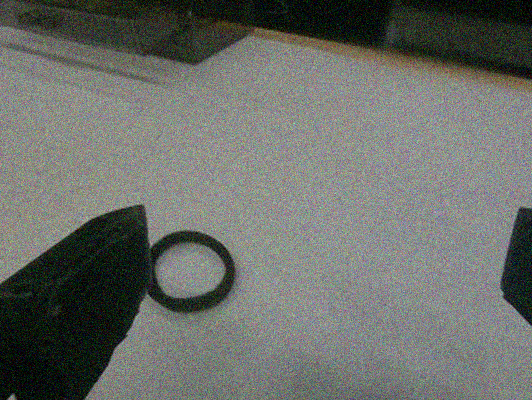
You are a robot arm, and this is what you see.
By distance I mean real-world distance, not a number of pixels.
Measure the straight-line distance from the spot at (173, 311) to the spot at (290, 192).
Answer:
0.106 metres.
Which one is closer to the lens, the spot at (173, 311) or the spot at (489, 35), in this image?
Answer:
The spot at (173, 311).
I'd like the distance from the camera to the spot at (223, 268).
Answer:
0.195 metres.
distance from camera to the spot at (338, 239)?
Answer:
0.210 metres.
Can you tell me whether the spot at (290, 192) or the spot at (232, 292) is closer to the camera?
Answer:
The spot at (232, 292).
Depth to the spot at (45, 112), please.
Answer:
0.317 metres.
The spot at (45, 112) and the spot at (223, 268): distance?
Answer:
0.233 metres.
